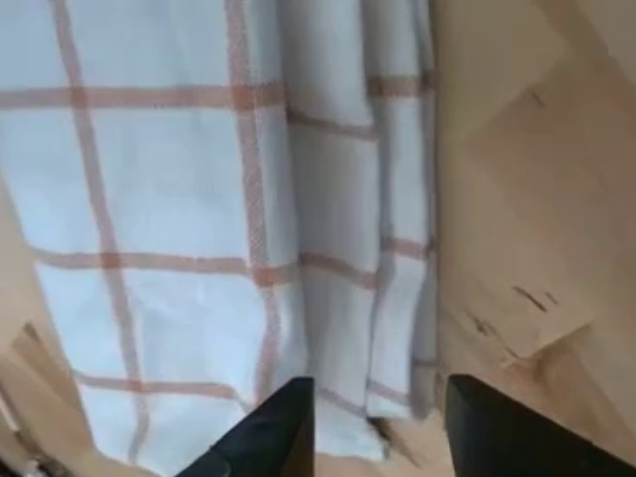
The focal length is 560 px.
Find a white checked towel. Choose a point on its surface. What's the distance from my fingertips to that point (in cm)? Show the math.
Where the fingertips would meet: at (382, 406), depth: about 10.9 cm
White checked towel: at (211, 123), depth: about 16.1 cm
Forward = object depth - fingertip depth = 16.1 - 10.9 = 5.2 cm
Right of the fingertips: about -4.4 cm
Down from the fingertips: about -7.3 cm
Distance = sqrt(forward^2 + right^2 + down^2) = sqrt(5.2^2 + (-4.4)^2 + (-7.3)^2) = 10.0 cm
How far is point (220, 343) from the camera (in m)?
0.201
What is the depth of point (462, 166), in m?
0.189
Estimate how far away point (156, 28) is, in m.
0.154
